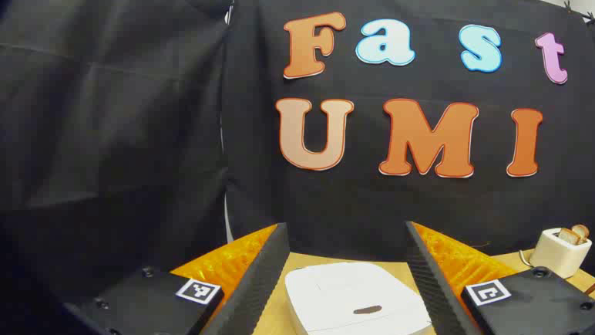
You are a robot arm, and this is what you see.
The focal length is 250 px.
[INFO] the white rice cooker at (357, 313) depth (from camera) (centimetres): 32.5
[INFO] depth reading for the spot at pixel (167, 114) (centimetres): 79.5
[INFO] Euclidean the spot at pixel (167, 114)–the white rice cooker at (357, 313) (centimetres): 86.5
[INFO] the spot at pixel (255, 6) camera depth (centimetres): 93.0
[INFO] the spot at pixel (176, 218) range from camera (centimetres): 86.7
